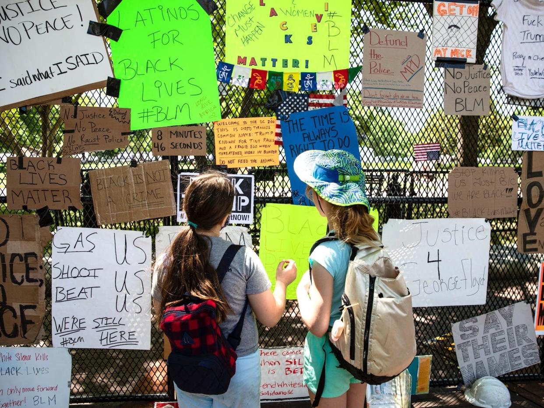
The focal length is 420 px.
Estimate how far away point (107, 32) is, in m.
2.920
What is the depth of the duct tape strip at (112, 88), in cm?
296.7
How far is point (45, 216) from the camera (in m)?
3.049
